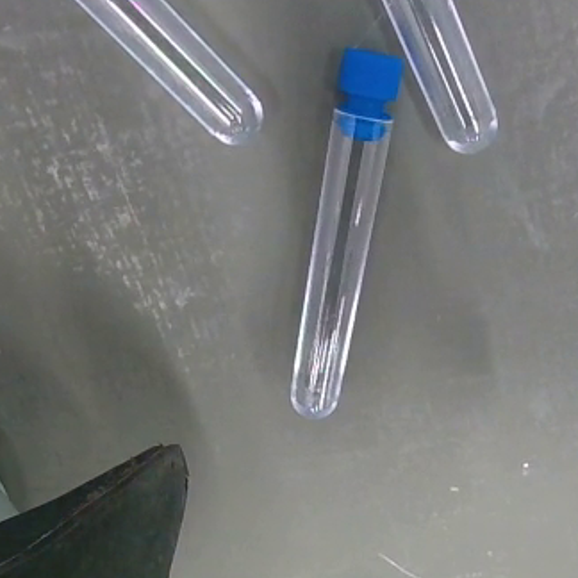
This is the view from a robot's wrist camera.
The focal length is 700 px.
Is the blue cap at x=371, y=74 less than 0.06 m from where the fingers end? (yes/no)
no

